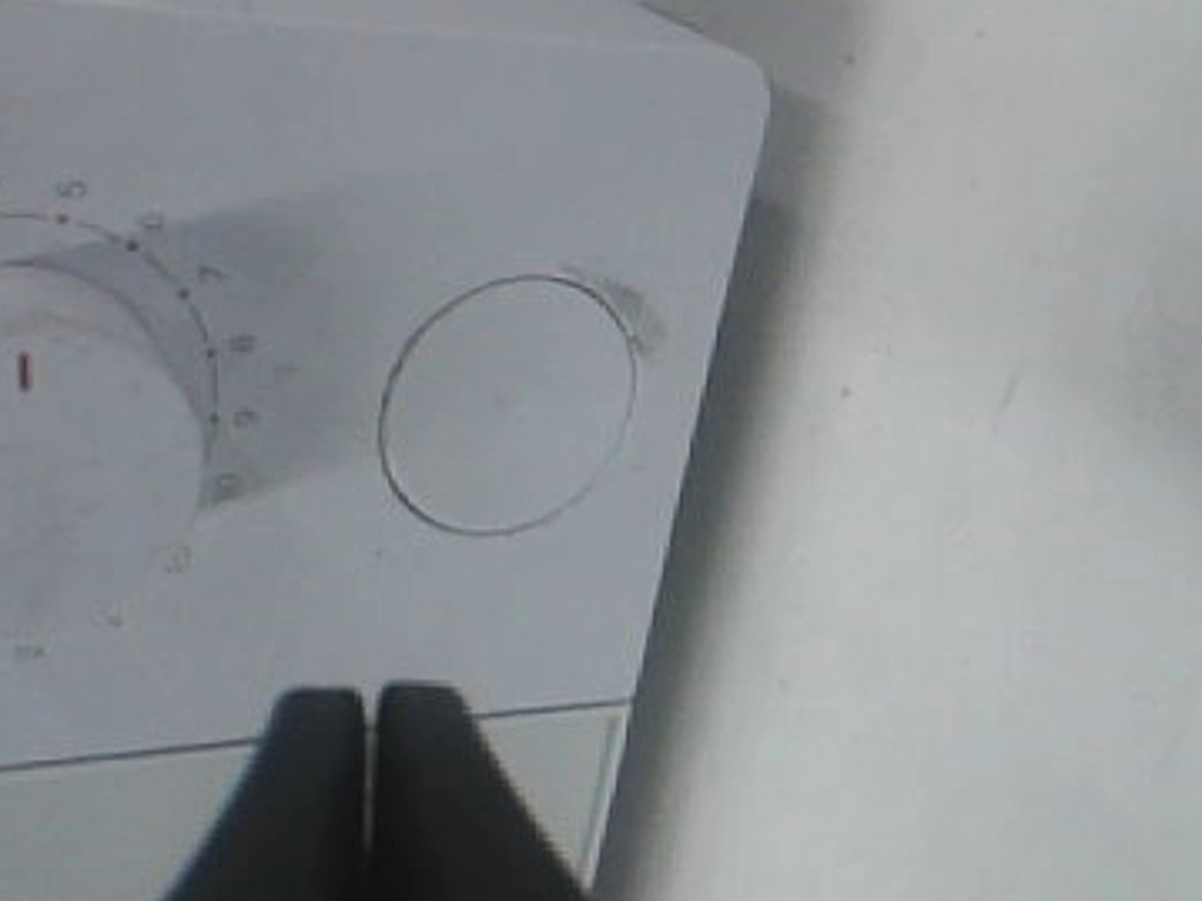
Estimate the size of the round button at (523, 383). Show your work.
True span ~ 3.5 cm
Edge pixels: (423, 518), (592, 293)
Span in pixels = sqrt((592 - 423)**2 + (518 - 293)**2) = 281 px
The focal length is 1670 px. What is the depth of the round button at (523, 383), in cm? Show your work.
Depth = focal length * true span / span in pixels = 1670 * 3.5 / 281 = 20.8 cm
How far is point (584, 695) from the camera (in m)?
0.234
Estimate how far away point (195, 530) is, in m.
0.200
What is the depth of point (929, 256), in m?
0.205
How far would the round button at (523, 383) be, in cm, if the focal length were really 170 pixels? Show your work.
Depth = focal length * true span / span in pixels = 170 * 3.5 / 281 = 2.1 cm
